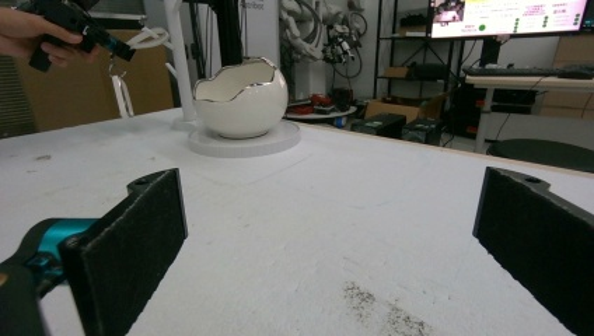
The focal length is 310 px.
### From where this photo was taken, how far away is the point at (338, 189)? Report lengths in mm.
About 301 millimetres

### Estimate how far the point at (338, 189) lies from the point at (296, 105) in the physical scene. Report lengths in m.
About 3.000 metres

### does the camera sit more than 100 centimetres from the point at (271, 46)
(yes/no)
Yes

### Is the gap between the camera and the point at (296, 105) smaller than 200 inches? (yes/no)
Yes

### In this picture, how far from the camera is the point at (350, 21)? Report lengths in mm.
About 3189 millimetres

